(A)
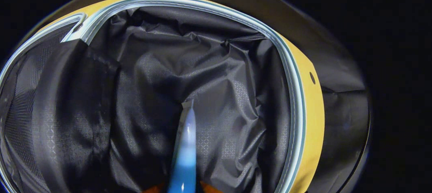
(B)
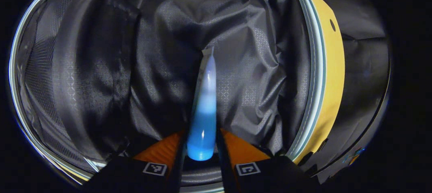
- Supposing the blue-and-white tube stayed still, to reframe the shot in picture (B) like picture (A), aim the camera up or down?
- up
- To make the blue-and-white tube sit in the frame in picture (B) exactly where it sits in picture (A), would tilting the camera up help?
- yes
